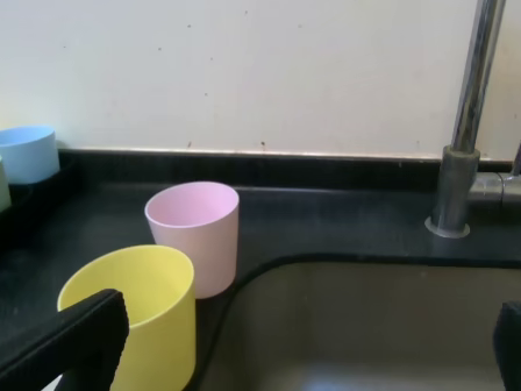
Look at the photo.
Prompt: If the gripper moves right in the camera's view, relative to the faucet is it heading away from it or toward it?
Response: toward it

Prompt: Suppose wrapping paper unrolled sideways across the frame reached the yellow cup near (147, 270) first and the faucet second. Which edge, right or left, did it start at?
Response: left

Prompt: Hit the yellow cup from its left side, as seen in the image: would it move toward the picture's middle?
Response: yes

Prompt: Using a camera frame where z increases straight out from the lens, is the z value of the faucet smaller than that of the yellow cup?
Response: no

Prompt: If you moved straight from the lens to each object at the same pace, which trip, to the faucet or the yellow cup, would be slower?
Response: the faucet

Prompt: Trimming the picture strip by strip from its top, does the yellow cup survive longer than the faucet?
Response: yes

